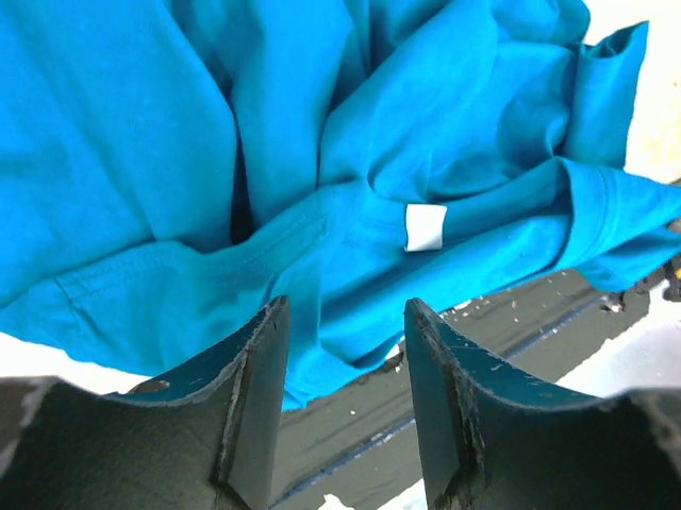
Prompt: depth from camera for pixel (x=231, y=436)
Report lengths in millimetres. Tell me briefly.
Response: Looks like 76 mm.

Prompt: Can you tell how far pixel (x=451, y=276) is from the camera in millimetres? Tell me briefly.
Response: 209 mm from the camera.

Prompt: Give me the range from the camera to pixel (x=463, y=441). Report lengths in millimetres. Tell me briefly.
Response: That's 74 mm.

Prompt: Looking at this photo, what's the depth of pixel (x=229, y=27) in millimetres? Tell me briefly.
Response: About 151 mm.

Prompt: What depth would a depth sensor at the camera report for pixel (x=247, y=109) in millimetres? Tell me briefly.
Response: 151 mm from the camera.

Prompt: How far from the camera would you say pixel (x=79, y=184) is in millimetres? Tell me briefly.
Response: 157 mm or so.

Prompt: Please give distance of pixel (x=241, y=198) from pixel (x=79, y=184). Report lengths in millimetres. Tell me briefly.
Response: ~60 mm

